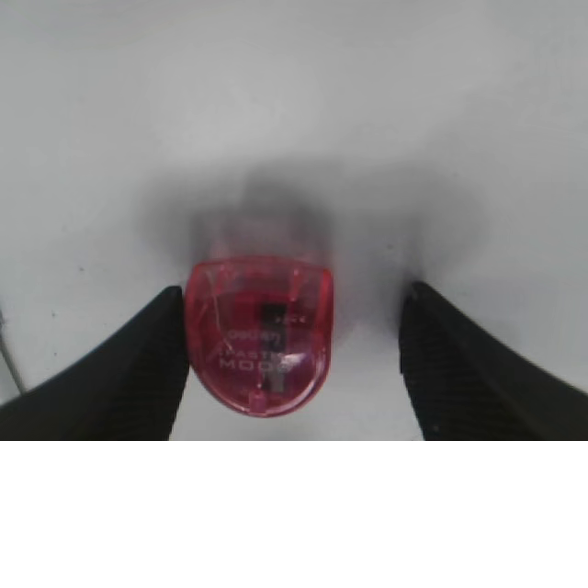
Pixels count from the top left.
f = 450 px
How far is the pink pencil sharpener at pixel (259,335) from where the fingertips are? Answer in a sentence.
The distance from the fingertips to the pink pencil sharpener at pixel (259,335) is 0.7 in.

